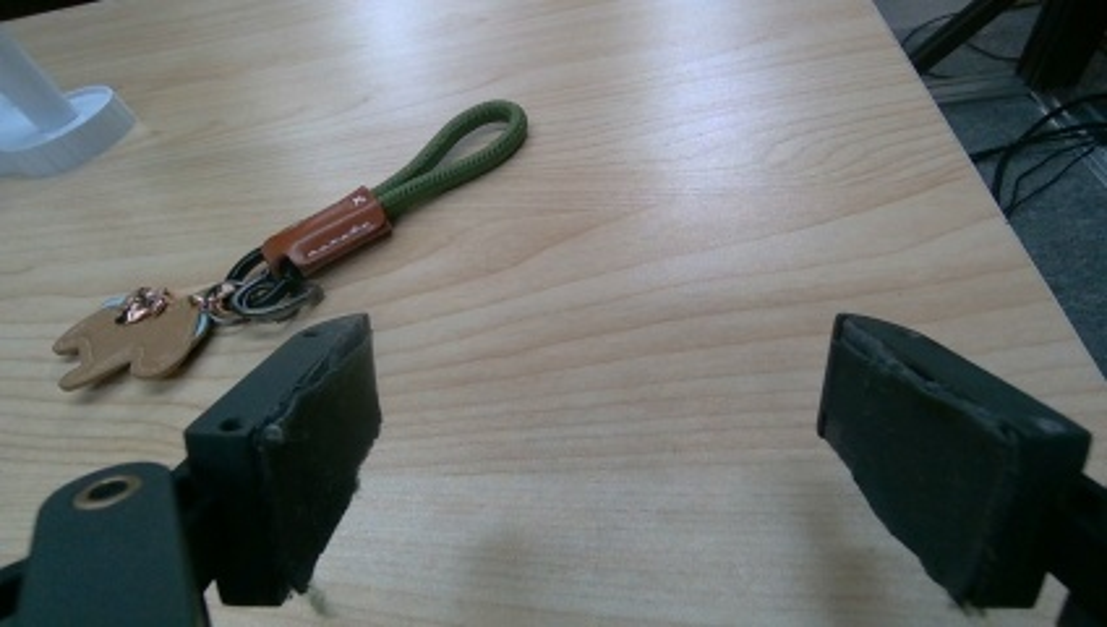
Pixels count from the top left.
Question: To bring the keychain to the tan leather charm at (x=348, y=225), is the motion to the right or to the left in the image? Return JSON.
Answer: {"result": "right"}

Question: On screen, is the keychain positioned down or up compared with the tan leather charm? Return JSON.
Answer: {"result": "down"}

